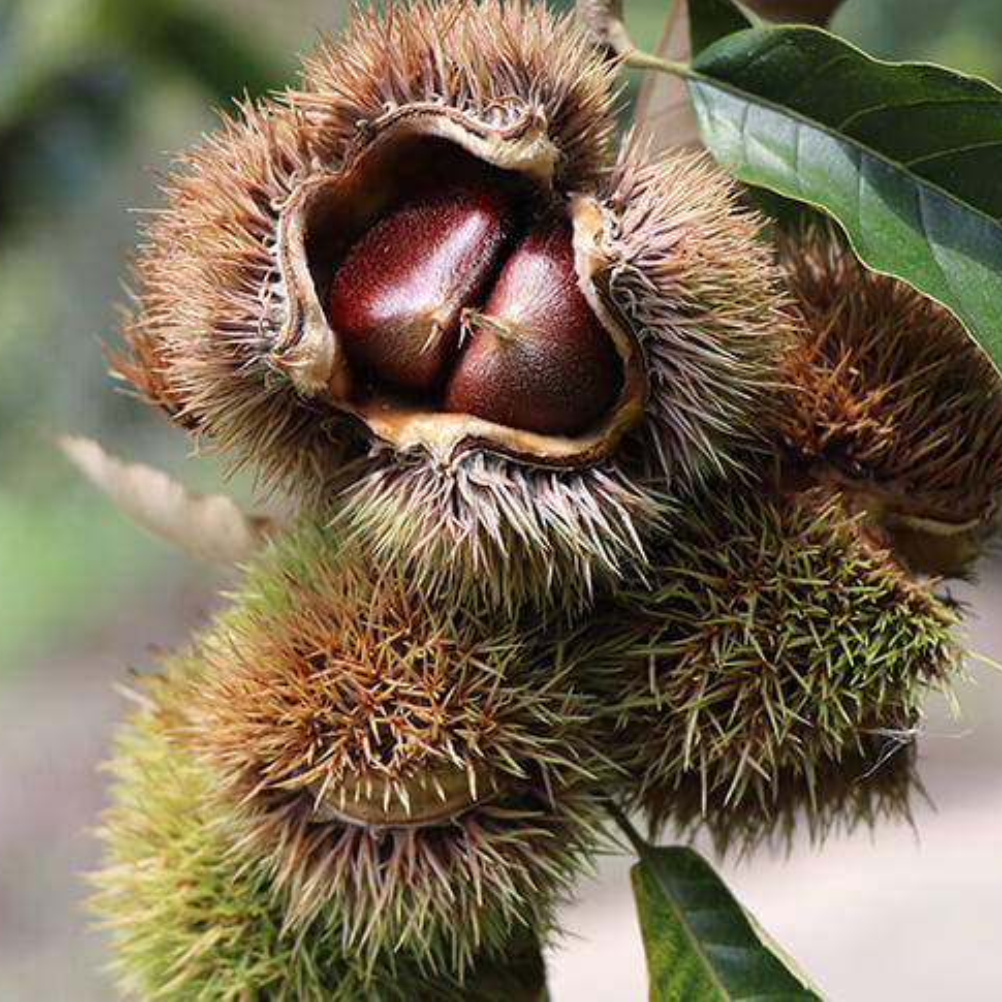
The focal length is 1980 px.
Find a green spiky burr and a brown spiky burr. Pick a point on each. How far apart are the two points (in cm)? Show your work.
Green spiky burr: pixel (771, 674), depth ≈ 24.9 cm
Brown spiky burr: pixel (463, 300), depth ≈ 24.4 cm
Offset in the image plane ≈ 6.1 cm
Depth offset = 24.9 - 24.4 = 0.5 cm
Straight-line distance = √(offset in the image plane² + depth offset²) = √(6.1² + 0.5²) = 6.1 cm
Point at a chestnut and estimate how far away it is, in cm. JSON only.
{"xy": [538, 346], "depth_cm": 23.9}
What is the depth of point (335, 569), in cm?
26.0
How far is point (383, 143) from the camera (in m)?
0.247
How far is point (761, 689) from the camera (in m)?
0.249
